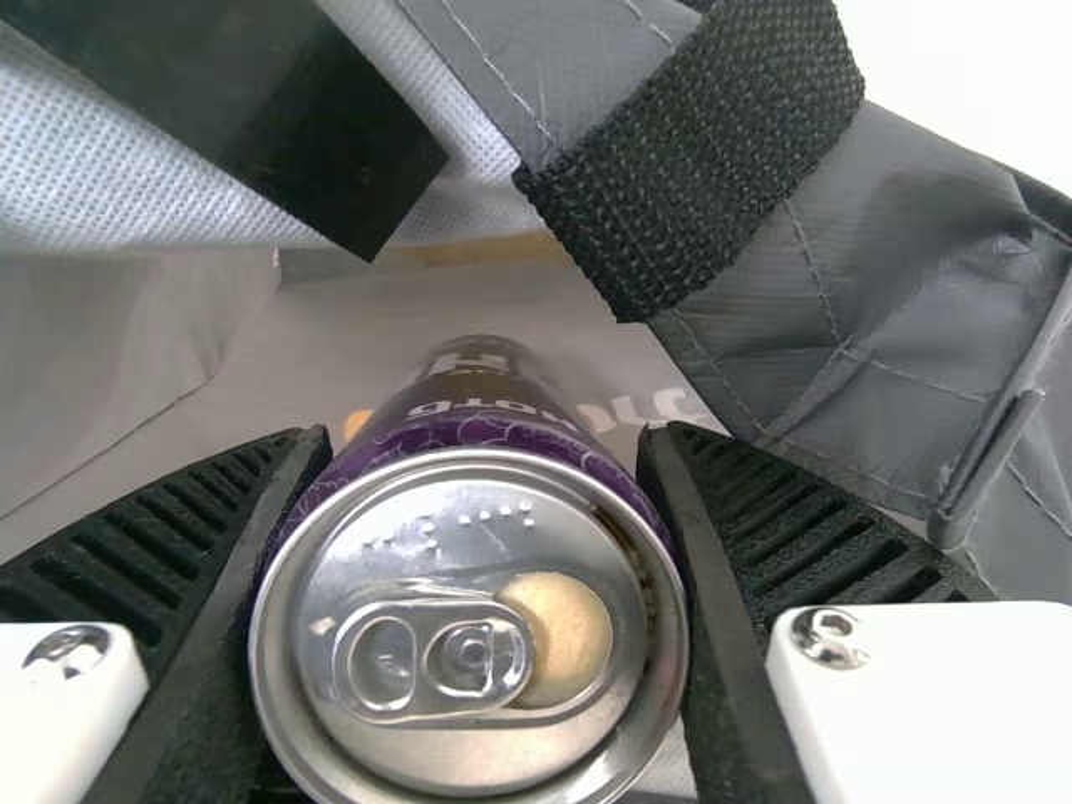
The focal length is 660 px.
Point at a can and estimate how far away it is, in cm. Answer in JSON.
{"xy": [471, 635], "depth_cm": 7.8}
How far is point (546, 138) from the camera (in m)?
0.10
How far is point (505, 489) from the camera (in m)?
0.08
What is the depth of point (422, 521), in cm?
8.1
